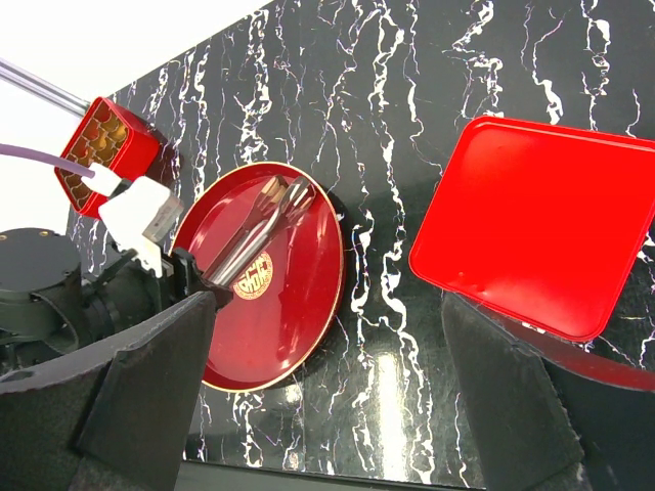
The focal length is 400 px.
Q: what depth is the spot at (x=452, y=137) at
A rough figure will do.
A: 0.45 m.
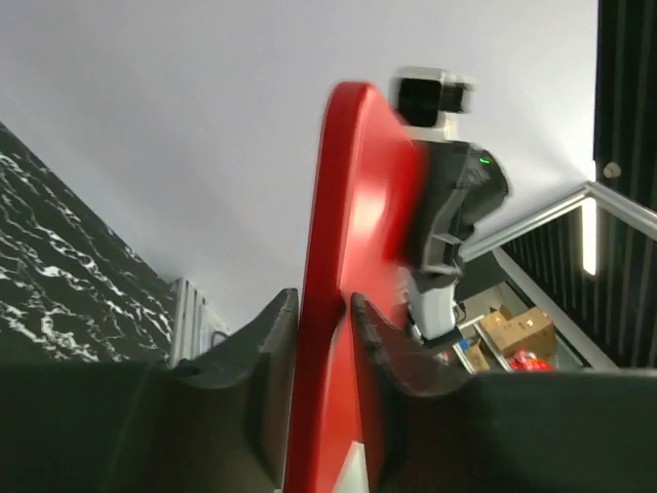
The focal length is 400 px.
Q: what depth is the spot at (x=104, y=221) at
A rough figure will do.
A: 0.67 m.
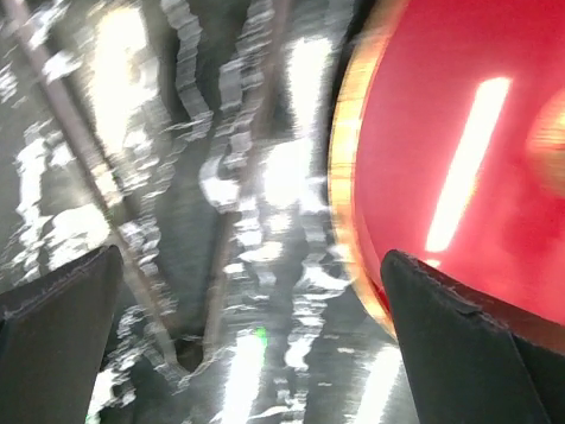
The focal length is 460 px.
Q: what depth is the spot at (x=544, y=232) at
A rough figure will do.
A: 0.28 m.
